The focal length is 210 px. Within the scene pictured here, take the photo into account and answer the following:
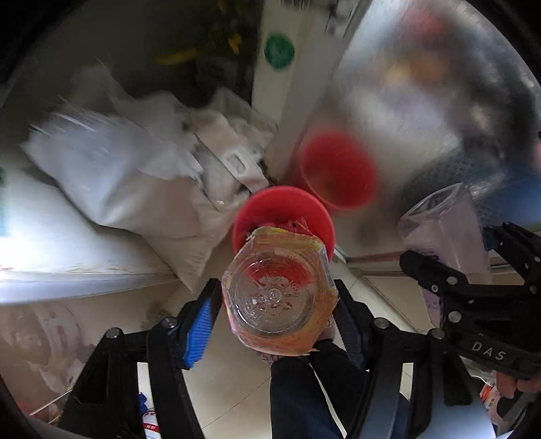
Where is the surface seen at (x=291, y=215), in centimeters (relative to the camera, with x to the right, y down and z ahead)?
(4.5, -3.0, 52.4)

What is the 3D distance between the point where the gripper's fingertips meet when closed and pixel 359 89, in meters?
0.207

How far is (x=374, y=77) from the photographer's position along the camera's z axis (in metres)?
0.145

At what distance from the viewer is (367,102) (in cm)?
18.0

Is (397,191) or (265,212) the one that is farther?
(265,212)

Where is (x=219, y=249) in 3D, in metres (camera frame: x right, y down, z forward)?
(-0.163, 0.067, 0.608)

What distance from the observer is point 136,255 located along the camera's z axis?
1.084 ft

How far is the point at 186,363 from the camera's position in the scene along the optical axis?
0.060 metres

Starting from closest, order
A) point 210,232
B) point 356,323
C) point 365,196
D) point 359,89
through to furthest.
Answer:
point 356,323, point 359,89, point 365,196, point 210,232

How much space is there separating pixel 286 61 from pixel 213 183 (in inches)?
12.64

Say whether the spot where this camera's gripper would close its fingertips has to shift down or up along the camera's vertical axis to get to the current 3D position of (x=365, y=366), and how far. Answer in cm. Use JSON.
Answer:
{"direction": "down", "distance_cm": 1.8}

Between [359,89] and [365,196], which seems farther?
[365,196]

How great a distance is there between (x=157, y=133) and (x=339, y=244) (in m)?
0.521

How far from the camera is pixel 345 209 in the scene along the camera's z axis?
405 mm

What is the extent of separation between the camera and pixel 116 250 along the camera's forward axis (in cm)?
26.1

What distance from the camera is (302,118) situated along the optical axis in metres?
0.267

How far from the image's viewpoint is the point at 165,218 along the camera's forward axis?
1.109 feet

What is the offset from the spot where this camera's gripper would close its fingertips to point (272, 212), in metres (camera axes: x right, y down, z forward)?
(-0.004, -0.071, 0.393)

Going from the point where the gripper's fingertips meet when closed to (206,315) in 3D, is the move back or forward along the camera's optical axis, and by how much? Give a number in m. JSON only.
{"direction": "back", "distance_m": 0.041}

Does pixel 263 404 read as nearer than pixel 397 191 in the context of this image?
No

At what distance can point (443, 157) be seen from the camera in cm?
15.8

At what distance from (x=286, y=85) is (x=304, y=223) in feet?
1.109

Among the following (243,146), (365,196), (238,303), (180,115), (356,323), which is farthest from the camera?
(243,146)

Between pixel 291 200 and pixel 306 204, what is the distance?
0.115 feet

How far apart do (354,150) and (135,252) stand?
0.415 meters

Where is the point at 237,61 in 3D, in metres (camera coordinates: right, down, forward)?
(-0.059, -0.265, 0.248)

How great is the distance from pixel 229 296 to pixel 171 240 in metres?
0.408
